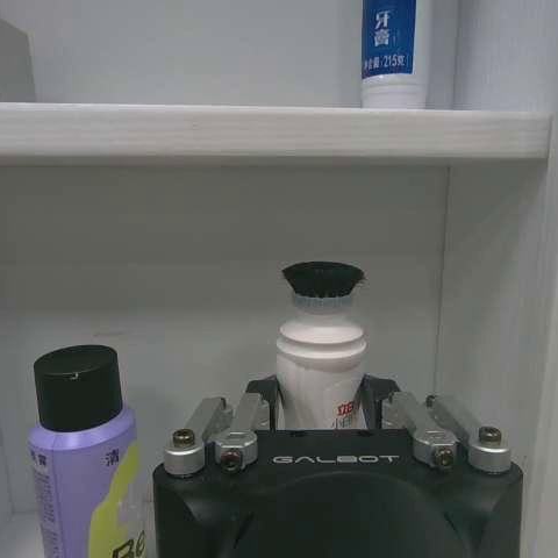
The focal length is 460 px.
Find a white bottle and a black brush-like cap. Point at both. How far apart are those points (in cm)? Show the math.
White bottle: at (396, 26), depth ≈ 21.7 cm
Black brush-like cap: at (77, 378), depth ≈ 18.9 cm
Difference across the image ≈ 21.3 cm
Depth difference = 21.7 - 18.9 = 2.8 cm
Total distance = √(difference across the image² + depth difference²) = √(21.3² + 2.8²) = 21.5 cm
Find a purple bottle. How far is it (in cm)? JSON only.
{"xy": [81, 442], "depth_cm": 19.1}
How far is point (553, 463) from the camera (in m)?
0.186
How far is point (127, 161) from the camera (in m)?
0.167
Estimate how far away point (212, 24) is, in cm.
23.1
